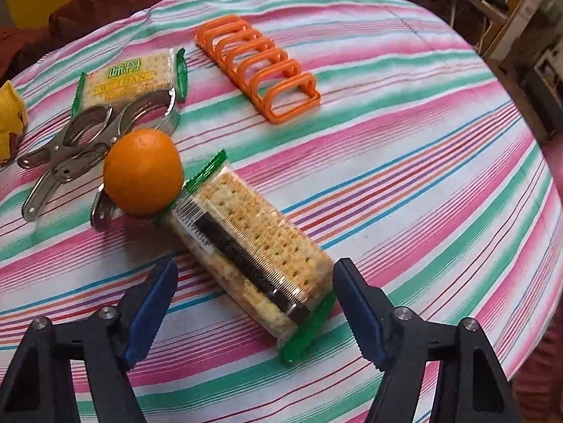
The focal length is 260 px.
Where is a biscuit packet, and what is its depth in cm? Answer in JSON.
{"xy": [273, 271], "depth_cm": 12.0}
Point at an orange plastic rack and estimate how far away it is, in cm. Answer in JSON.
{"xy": [224, 43], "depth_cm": 19.5}
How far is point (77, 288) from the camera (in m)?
0.135
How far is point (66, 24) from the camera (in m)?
0.242
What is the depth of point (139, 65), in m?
0.186
